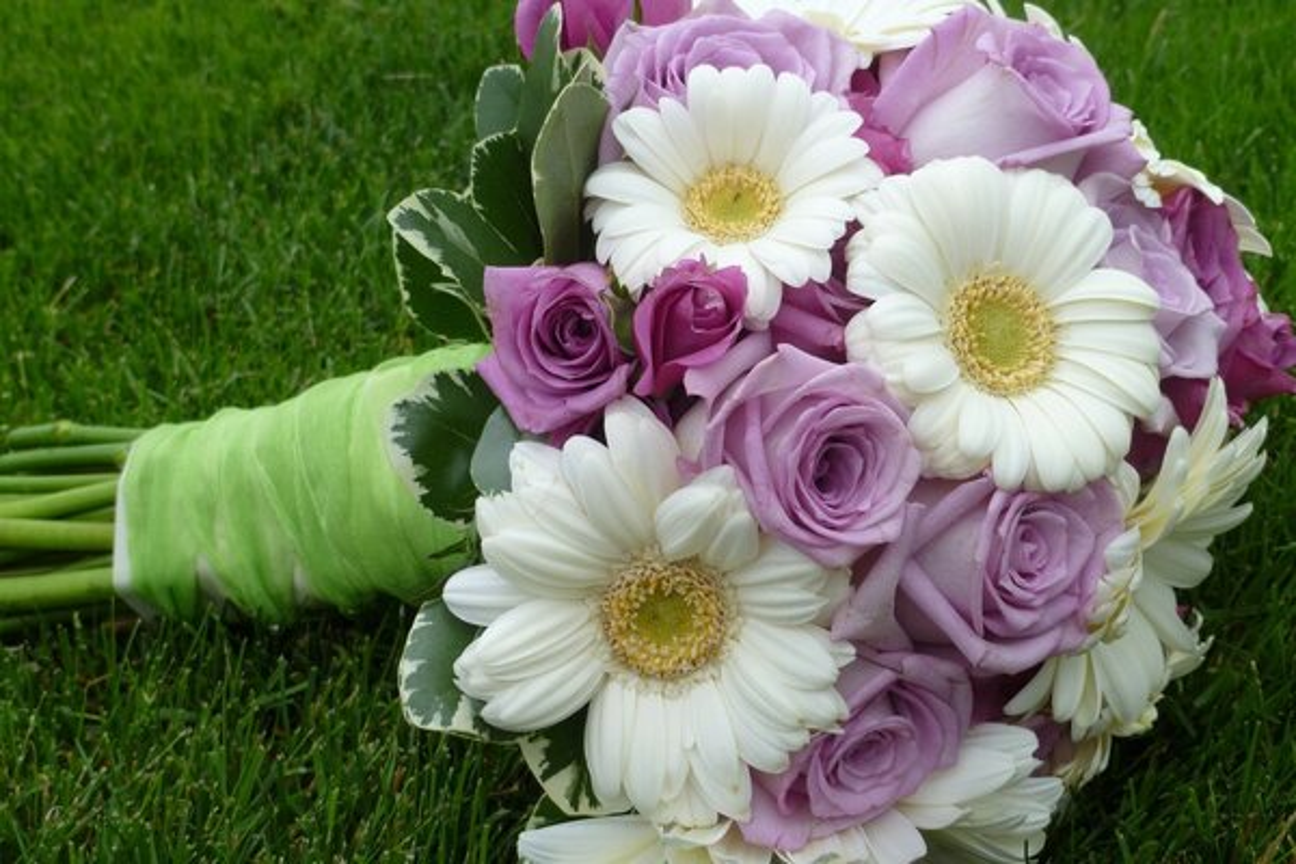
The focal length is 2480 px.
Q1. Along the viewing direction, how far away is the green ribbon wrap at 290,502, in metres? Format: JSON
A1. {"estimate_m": 0.701}

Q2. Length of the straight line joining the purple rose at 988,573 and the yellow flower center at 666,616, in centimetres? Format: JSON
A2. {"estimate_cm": 7.3}

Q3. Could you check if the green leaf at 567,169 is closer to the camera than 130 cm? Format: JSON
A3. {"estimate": true}

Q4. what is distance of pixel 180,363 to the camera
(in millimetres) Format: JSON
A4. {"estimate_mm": 855}

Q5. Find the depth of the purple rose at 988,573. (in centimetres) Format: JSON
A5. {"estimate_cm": 54.8}

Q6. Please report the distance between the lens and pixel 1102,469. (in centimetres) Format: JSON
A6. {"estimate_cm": 55.3}

